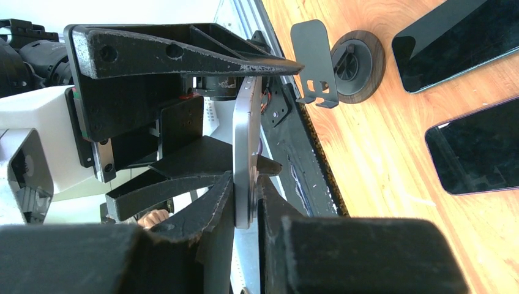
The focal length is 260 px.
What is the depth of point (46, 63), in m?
0.185
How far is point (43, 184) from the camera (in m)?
0.130
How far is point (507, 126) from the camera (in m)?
0.215
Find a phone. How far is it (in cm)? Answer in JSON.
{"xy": [472, 143], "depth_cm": 23.7}
